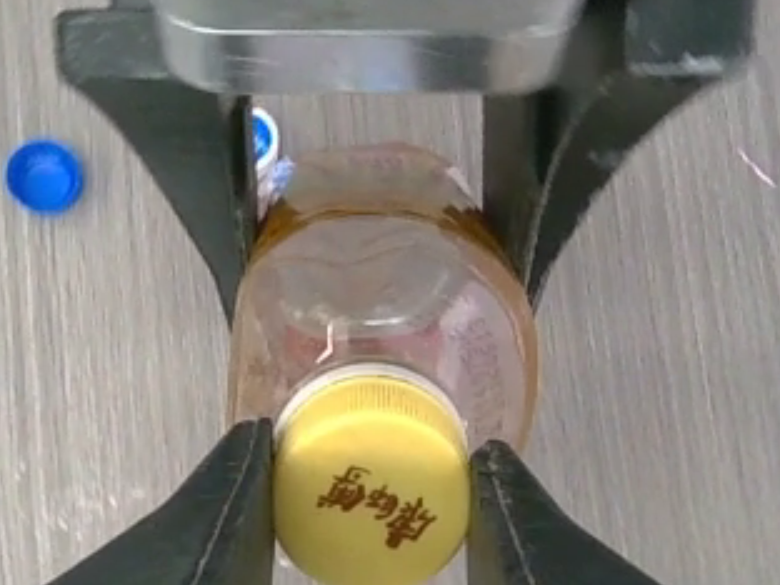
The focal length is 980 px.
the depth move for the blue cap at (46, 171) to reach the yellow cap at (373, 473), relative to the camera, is closer
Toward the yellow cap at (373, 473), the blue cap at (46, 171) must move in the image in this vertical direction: down.
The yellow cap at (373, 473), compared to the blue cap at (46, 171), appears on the right side in the image.
